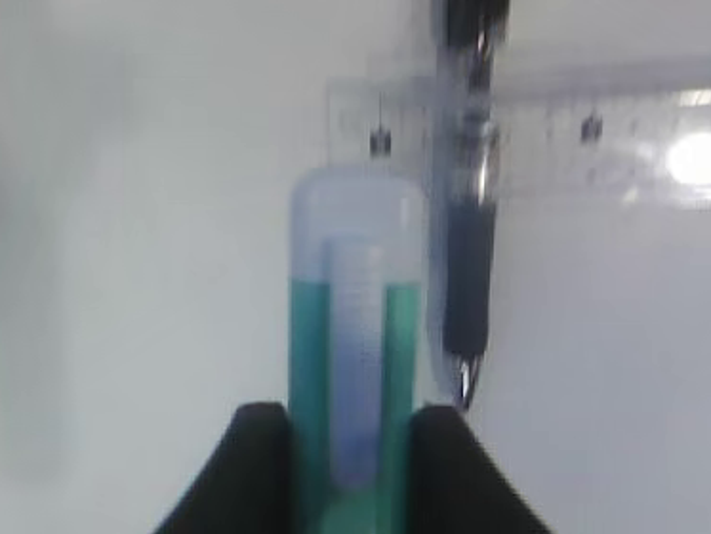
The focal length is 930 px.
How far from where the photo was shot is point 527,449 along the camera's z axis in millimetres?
255

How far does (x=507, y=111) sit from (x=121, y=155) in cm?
9.2

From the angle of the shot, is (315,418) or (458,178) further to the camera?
(458,178)

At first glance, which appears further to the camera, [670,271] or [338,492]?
[670,271]

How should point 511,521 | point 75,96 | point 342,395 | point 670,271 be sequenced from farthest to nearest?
point 670,271, point 75,96, point 342,395, point 511,521

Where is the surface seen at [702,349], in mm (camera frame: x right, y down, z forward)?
(91, 22, 250)

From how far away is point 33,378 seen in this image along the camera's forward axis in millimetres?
237

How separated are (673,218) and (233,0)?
0.121 metres

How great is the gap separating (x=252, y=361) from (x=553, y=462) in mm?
86

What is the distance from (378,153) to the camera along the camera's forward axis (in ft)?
0.740

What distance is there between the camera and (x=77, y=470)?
245 millimetres

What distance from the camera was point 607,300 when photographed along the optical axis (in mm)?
243

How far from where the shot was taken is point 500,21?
0.214 m

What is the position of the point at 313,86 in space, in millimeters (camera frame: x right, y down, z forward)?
(-10, -43, 220)

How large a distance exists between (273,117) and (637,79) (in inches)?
3.42

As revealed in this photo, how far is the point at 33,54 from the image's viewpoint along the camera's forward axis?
0.212 meters

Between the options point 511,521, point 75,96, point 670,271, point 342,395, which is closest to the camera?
point 511,521

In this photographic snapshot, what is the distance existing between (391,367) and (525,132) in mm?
120

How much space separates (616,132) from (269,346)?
3.94 inches

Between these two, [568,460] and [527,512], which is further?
[568,460]

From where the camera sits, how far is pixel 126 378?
9.41 inches

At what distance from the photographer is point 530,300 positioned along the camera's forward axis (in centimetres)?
24.2

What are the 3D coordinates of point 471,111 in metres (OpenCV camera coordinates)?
(0.027, -0.037, 0.220)
